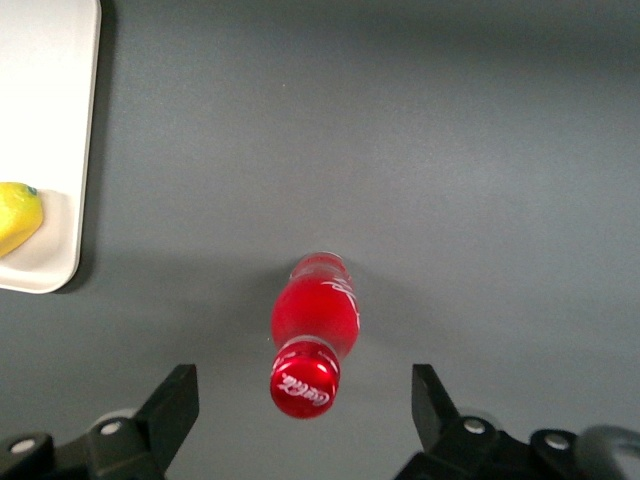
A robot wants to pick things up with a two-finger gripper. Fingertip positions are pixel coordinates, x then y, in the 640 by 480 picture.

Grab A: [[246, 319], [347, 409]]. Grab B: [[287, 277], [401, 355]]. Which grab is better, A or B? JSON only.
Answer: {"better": "A", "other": "slips"}

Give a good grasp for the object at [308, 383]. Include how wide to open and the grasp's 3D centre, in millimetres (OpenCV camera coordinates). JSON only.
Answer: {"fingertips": [[254, 348], [361, 360]], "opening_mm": 48, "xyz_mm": [-8, 51, 173]}

